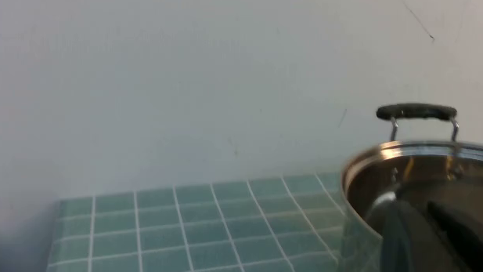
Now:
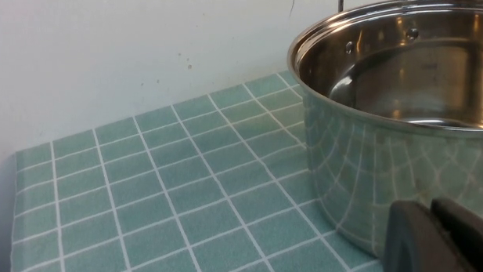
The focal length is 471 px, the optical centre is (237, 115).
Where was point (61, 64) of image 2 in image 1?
[123, 127]
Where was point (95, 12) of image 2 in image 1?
[166, 87]
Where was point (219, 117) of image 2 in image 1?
[254, 206]
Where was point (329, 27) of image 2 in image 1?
[381, 153]
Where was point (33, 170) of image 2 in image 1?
[73, 219]
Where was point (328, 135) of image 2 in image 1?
[366, 261]
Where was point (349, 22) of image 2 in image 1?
[401, 152]
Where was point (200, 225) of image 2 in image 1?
out of view
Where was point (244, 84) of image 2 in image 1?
[283, 178]
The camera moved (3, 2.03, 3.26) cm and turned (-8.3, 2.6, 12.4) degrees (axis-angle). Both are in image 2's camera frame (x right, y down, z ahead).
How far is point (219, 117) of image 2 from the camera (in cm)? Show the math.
Same point in image 1: (254, 206)
Lens distortion: small
With the camera's turn undone = (254, 206) rotated by (8.3, -2.6, -12.4) degrees = (244, 134)
Disparity in x = 244 - 219 = 25 px
Pixels from centre = 244 - 237 = 7 px
Depth = (focal length * move right - pixels from centre * move ahead) / disparity = (471 * 3 - 7 * 3.26) / 25 = (1413 - 22.82) / 25 = 1390.18 / 25 = 55.6 cm
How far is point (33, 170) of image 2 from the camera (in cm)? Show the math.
Same point in image 1: (73, 219)
Lens distortion: small
With the camera's turn undone = (73, 219) rotated by (8.3, -2.6, -12.4) degrees = (72, 185)
Disparity in x = 72 - 33 = 39 px
Pixels from centre = 72 - 237 = -165 px
Depth = (focal length * move right - pixels from centre * move ahead) / disparity = (471 * 3 - (-165) * 3.26) / 39 = (1413 - (-537.9)) / 39 = 1950.9 / 39 = 50.0 cm
